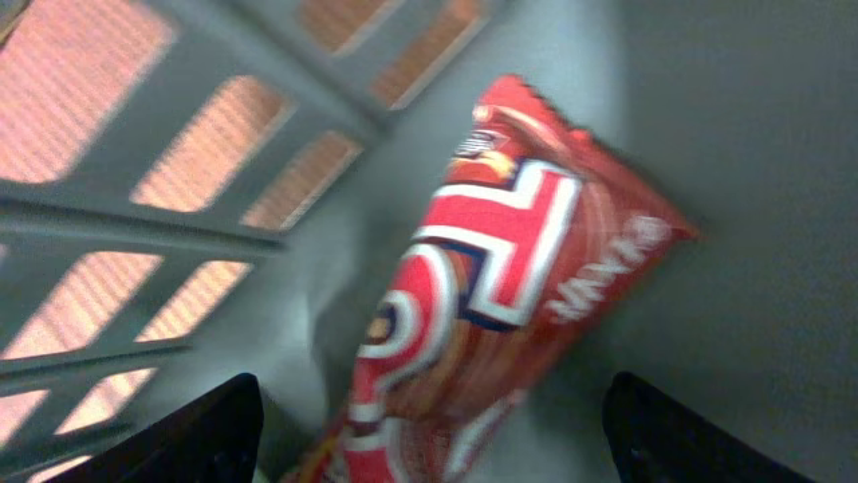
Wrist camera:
<question>Find how much the snack is above or below the end effector axis, per the wrist camera.
1: down: 35 mm 2: up: 35 mm</question>
<answer>2</answer>
<question>Based on this wrist cam shot, is the snack left of where the TCP is now?
1: No 2: Yes</question>
<answer>1</answer>
<question>By how much should the gripper move forward to bring its tips level with the snack?
1: 83 mm 2: 22 mm 3: 11 mm 4: 43 mm</question>
<answer>3</answer>
